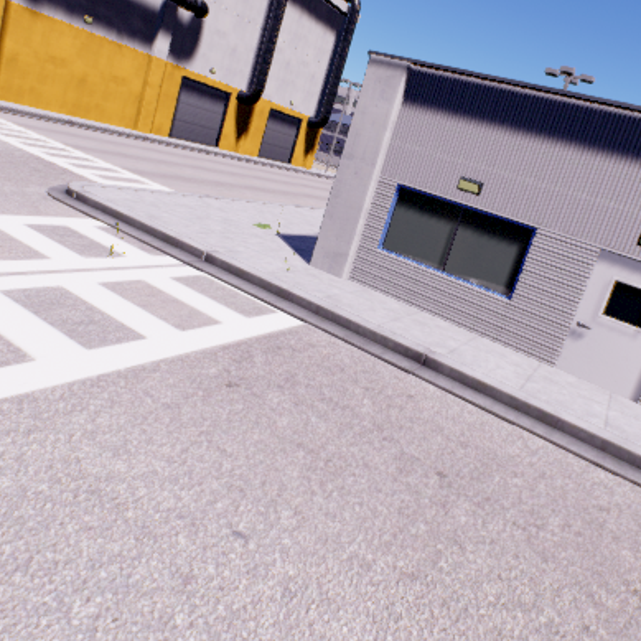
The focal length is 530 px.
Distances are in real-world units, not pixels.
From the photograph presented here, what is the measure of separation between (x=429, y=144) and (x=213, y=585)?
9142 millimetres

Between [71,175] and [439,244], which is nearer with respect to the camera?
[439,244]

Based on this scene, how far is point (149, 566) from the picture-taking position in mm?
3889

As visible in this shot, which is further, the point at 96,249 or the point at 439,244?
the point at 439,244

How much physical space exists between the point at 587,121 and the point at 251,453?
27.0 feet

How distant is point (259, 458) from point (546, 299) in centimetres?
685

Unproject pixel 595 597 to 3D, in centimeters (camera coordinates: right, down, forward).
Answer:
(240, 236, 470)

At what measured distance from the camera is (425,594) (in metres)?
4.26

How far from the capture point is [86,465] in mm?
4631

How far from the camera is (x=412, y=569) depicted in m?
4.46

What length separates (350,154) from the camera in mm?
11331

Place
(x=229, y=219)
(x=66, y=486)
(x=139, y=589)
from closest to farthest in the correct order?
(x=139, y=589)
(x=66, y=486)
(x=229, y=219)

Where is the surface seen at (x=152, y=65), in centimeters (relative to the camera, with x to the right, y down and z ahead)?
(-1081, -1668, 3348)

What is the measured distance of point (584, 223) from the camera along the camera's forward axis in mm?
9211

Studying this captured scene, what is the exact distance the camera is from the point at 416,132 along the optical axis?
10.7 m

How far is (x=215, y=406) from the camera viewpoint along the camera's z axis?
598cm

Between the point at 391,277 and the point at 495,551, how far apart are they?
7183mm

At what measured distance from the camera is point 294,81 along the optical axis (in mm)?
45483

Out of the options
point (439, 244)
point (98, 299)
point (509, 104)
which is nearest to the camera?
point (98, 299)

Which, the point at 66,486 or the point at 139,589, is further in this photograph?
the point at 66,486

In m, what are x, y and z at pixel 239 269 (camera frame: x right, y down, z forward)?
(-1.53, -1.05, 10.43)

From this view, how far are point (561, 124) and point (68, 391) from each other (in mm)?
8959

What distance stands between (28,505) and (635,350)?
9236mm
